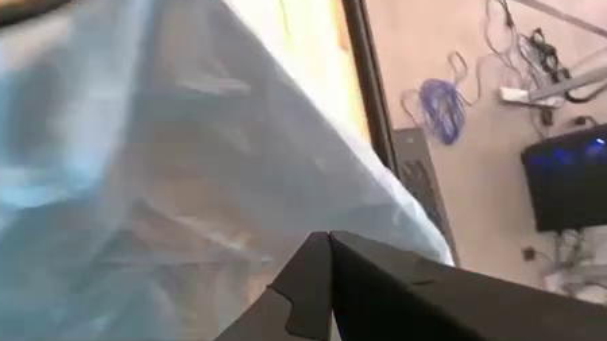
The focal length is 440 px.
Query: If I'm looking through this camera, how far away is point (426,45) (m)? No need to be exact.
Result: Its depth is about 2.1 metres.
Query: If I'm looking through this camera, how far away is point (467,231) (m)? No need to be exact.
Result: Its depth is about 2.0 metres.
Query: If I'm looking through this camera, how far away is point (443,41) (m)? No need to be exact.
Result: Its depth is about 2.2 metres.
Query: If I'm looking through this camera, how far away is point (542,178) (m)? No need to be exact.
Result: Its depth is about 2.4 metres.
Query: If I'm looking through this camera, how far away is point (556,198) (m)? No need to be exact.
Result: Its depth is about 2.3 metres.
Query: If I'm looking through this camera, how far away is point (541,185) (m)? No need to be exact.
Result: Its depth is about 2.4 metres.
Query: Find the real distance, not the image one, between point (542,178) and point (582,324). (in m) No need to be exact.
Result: Around 2.6 metres.
